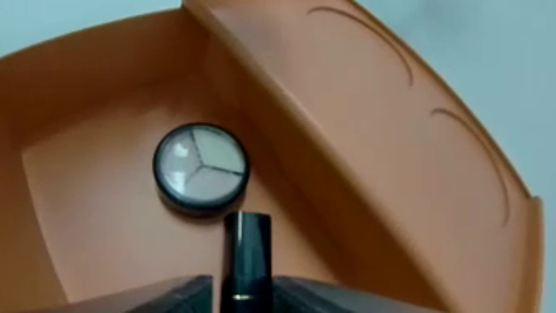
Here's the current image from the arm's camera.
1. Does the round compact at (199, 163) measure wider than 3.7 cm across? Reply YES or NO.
YES.
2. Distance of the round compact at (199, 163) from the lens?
125 mm.
